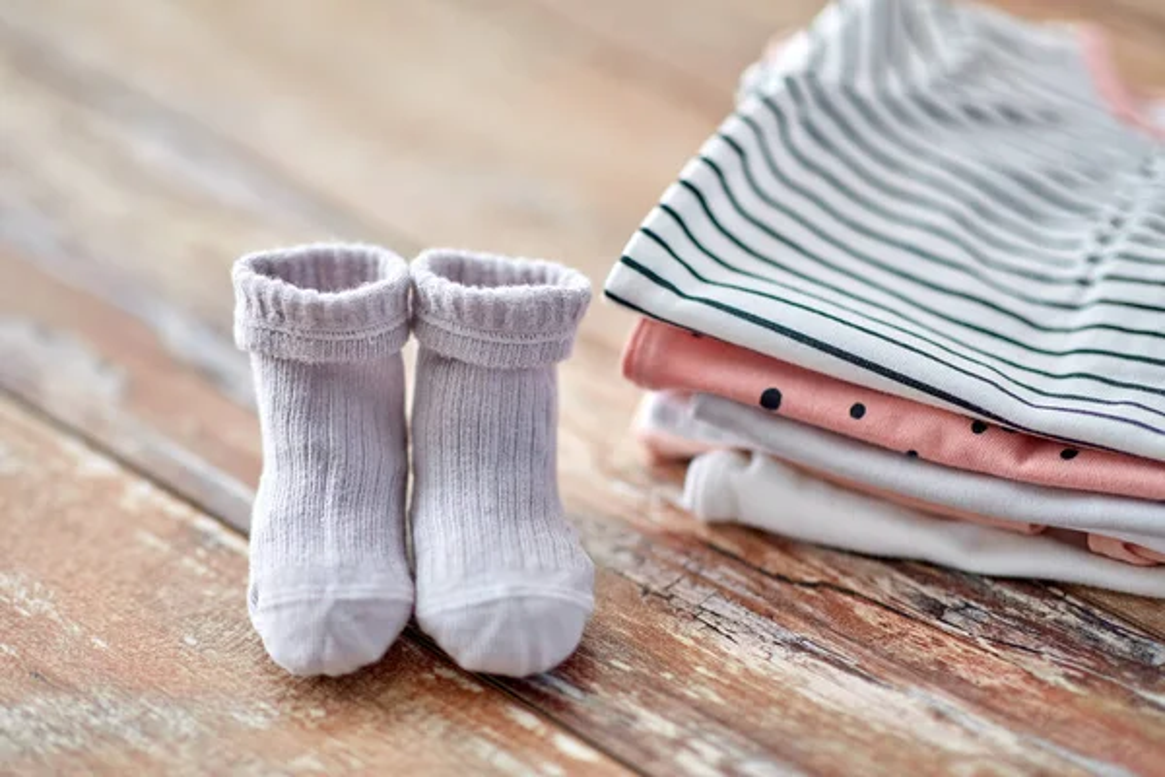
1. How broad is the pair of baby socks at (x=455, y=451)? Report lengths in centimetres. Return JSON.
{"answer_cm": 7.1}
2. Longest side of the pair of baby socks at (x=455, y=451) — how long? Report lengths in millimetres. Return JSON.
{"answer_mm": 101}
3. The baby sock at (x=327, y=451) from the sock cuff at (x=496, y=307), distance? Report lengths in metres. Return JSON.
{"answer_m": 0.055}
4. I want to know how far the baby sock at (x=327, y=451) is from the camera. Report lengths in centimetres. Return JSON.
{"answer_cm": 49.4}
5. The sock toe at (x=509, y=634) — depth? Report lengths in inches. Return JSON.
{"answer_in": 18.5}
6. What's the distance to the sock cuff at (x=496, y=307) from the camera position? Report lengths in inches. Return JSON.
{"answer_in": 19.0}
